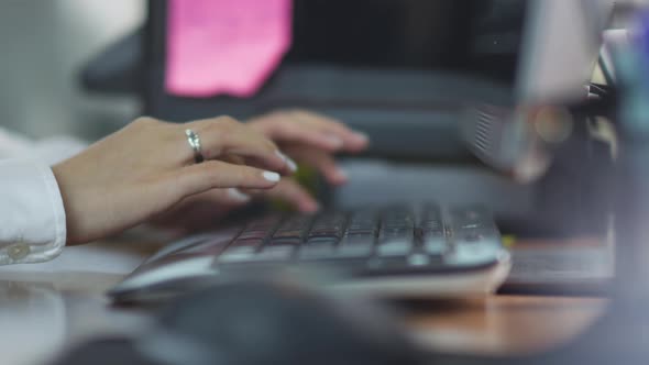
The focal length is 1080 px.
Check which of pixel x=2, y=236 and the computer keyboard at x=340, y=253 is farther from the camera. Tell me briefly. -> Pixel x=2, y=236, it's more distant.
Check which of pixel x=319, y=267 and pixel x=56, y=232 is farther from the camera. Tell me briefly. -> Pixel x=56, y=232, it's more distant.
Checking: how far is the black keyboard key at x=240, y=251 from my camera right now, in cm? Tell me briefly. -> Depth: 57.7 centimeters.
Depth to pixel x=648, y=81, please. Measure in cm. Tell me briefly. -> Depth: 55.2 centimeters.
